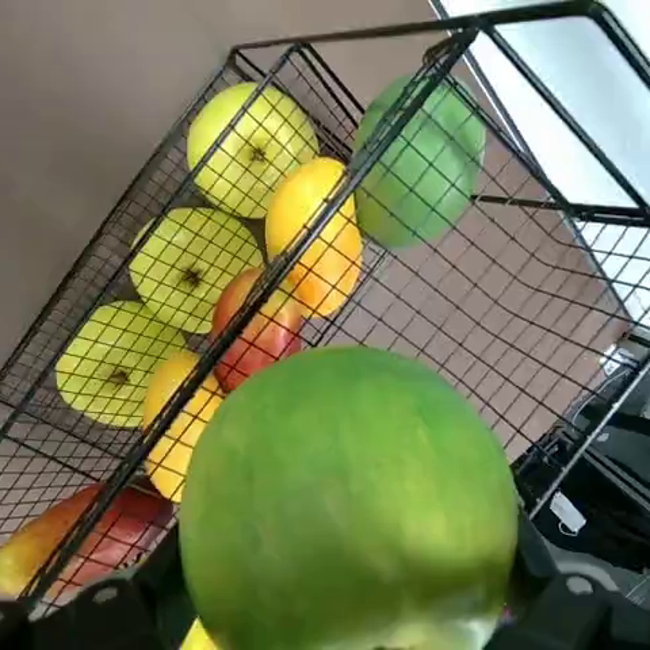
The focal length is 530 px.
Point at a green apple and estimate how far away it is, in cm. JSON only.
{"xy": [119, 355], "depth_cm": 43.8}
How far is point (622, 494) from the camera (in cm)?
130.7
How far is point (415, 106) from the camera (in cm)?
16.1
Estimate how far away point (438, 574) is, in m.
0.100
